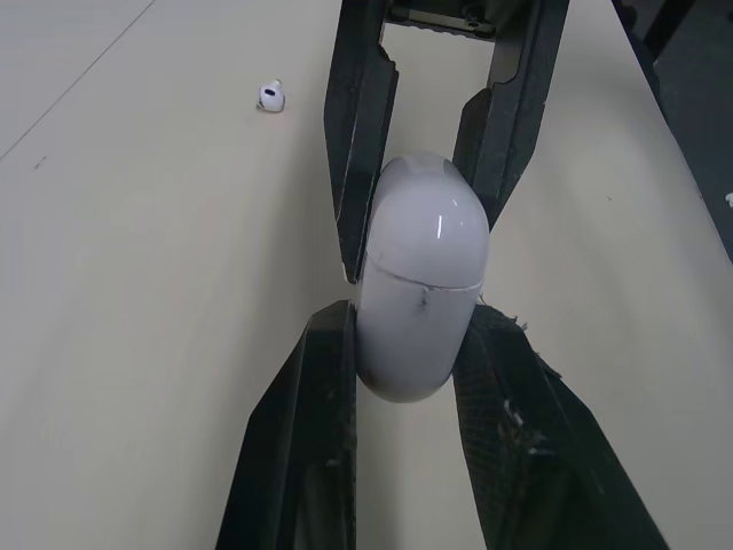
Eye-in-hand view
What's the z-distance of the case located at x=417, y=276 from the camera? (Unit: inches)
2.7 in.

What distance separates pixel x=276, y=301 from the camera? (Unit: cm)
19.0 cm.

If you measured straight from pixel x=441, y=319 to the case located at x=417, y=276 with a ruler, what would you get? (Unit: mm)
8 mm.

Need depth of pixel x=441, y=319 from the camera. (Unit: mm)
71 mm.

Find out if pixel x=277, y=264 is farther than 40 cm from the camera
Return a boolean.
False

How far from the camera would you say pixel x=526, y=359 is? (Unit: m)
0.068 m.

